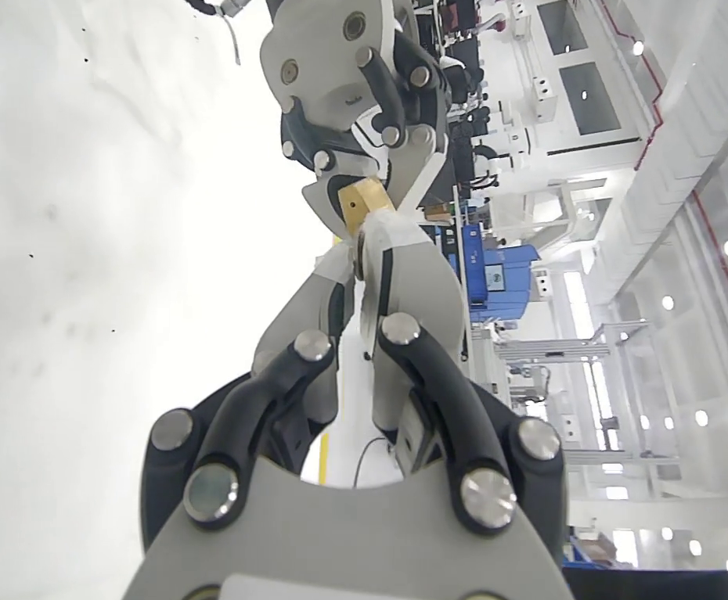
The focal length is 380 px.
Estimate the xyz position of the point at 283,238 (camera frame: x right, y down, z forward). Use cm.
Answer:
(-10.0, -7.8, 47.4)

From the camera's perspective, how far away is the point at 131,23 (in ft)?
0.83

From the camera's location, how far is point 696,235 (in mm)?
4325

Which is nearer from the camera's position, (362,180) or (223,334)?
(362,180)

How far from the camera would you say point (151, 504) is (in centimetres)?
6.8

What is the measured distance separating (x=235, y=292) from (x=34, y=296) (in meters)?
0.19

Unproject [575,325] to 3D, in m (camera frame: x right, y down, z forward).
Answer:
(3.475, 0.402, 6.387)

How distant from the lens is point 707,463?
470.8cm

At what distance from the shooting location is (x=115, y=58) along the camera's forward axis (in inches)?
9.57

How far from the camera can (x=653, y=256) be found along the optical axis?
5.28 m

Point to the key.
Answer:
(359, 260)

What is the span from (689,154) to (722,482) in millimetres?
3715

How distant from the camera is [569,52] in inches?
225.73

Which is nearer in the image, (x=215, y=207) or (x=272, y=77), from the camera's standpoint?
(x=272, y=77)

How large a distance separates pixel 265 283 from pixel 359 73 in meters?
0.31

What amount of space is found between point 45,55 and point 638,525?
6.50m

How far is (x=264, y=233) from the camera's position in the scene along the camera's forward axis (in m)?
0.44

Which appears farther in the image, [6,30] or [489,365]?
[489,365]
